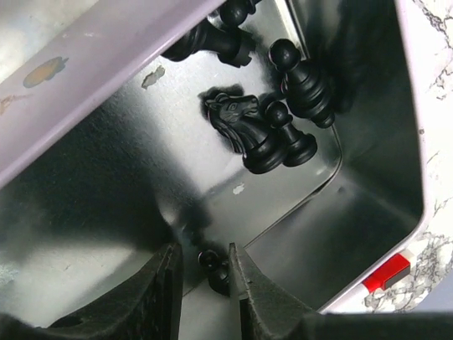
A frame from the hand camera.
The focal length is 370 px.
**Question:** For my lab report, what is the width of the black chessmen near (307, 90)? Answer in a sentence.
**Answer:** The estimated width of the black chessmen near (307, 90) is 1.5 cm.

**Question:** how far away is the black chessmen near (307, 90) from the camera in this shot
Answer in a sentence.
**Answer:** The distance between the lens and the black chessmen near (307, 90) is 11.9 cm.

